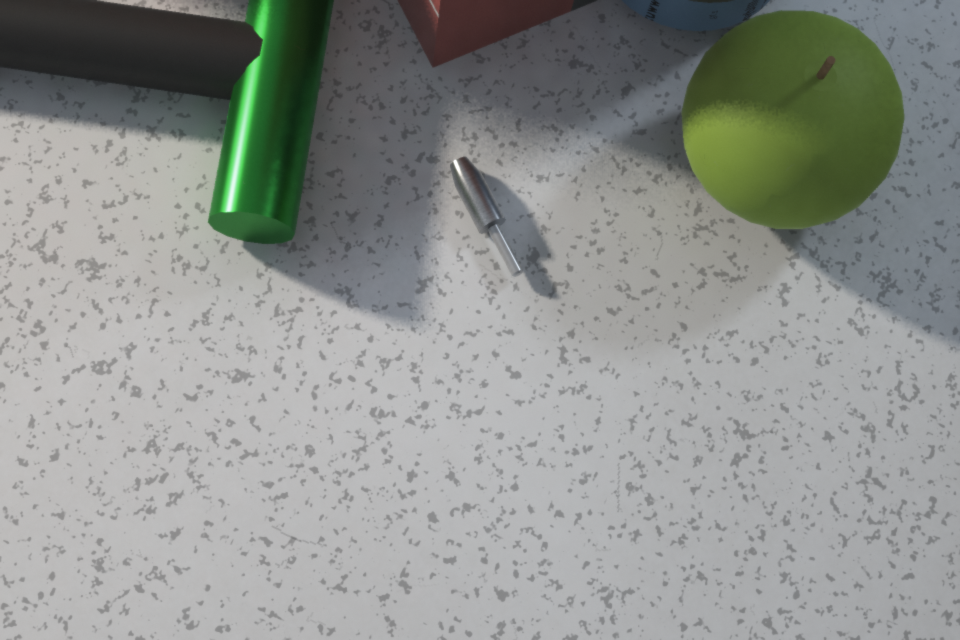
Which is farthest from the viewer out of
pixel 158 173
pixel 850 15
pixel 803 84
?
pixel 850 15

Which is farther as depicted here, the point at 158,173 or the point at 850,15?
the point at 850,15

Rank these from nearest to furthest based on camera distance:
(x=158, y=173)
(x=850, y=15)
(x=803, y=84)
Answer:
(x=803, y=84), (x=158, y=173), (x=850, y=15)

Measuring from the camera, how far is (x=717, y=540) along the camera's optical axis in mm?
464

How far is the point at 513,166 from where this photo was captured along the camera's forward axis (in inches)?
19.46

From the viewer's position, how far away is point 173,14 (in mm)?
476

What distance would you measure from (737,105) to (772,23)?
2.9cm

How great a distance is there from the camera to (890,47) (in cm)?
51.8

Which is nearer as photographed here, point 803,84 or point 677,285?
point 803,84

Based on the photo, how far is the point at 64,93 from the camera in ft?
1.605

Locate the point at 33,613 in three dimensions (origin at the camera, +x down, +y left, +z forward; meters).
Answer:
(0.085, 0.129, 0.441)

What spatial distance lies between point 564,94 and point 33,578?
0.741ft

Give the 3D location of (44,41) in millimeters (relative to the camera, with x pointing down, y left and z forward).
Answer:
(-86, 134, 469)

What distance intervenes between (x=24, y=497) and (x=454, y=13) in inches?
7.70

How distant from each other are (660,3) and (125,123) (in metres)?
0.177

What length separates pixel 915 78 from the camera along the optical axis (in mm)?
516

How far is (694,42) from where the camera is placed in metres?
0.513

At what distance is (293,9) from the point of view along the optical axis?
0.475 metres

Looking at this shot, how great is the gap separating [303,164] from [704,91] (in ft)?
0.408

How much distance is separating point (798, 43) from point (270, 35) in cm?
16.1

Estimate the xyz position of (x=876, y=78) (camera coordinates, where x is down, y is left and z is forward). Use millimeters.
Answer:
(-71, -117, 449)

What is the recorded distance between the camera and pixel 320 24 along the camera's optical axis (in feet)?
1.578
